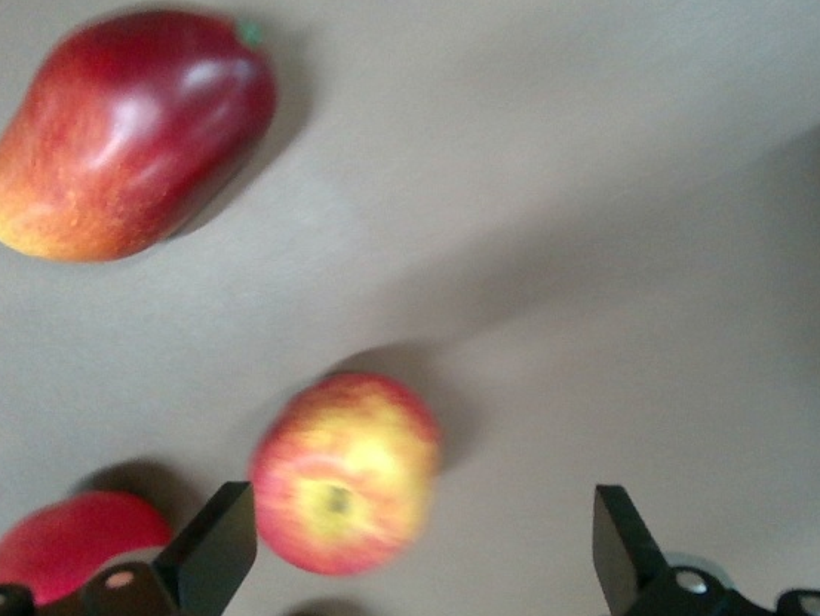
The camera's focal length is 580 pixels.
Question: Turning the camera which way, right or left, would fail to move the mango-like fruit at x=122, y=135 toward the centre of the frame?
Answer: Right

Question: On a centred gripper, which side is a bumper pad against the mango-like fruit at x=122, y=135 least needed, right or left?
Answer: Right

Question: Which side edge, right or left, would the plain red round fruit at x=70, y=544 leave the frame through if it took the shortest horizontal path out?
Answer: Left

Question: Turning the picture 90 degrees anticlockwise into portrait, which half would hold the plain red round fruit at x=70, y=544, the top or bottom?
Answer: Bottom

